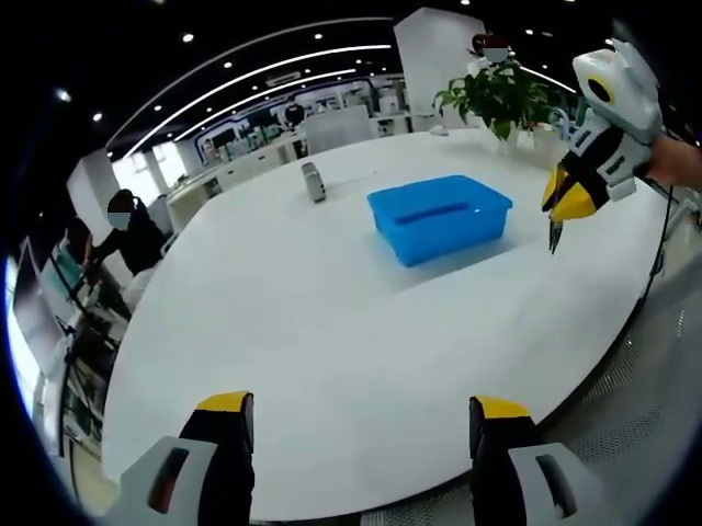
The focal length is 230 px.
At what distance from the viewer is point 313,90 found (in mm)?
3420

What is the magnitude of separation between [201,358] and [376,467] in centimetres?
23.9

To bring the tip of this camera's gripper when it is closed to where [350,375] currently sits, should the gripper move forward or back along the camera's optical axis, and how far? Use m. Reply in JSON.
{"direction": "forward", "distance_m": 0.073}

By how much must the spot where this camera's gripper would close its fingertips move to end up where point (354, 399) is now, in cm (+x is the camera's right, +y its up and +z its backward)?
(-1.0, -3.7, -5.6)

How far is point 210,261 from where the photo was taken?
1.325 feet

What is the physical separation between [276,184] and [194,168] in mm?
4910

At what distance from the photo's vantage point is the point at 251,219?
50.1 centimetres

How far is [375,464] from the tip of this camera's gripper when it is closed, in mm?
75

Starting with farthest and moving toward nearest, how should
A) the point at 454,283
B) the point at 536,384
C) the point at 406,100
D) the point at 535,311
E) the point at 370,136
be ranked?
the point at 406,100
the point at 370,136
the point at 454,283
the point at 535,311
the point at 536,384

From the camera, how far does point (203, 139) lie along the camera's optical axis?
329.2cm

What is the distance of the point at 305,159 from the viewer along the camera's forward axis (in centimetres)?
90.5

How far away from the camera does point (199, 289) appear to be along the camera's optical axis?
1.113 ft

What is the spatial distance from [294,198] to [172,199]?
110.73 inches

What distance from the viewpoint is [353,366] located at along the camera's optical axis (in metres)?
0.194

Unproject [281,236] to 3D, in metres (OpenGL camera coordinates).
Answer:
(-0.148, 0.085, -0.398)

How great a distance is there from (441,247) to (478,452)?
22.8 cm

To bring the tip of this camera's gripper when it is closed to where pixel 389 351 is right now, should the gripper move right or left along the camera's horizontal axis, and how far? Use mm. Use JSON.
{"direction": "right", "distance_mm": 21}

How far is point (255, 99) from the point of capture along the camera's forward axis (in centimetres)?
318.4

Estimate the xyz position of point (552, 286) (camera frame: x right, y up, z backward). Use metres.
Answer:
(0.217, -0.005, -0.200)

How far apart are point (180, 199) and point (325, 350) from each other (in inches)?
127.66

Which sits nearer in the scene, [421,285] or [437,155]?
[421,285]

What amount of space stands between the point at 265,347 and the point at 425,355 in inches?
6.38

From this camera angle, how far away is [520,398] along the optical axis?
136 mm

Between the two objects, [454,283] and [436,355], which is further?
[454,283]

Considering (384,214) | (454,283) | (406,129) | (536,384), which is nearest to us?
(536,384)

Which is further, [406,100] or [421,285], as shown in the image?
[406,100]

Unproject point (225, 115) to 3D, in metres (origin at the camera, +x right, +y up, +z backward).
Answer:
(-2.817, 3.429, -3.183)
